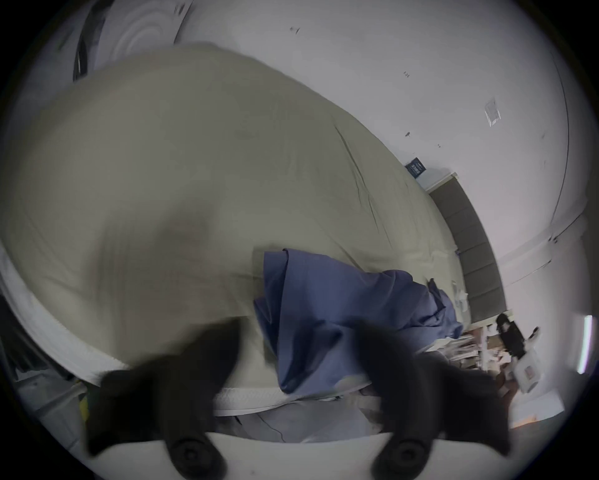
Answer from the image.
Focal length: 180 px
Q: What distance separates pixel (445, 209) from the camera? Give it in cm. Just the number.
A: 107.7
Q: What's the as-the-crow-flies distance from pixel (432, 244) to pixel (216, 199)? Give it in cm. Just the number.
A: 79.8
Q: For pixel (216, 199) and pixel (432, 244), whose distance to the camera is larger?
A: pixel (432, 244)
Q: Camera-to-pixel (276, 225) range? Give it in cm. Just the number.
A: 19.3
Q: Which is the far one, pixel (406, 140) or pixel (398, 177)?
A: pixel (406, 140)
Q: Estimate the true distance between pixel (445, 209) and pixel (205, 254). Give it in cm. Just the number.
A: 156.2
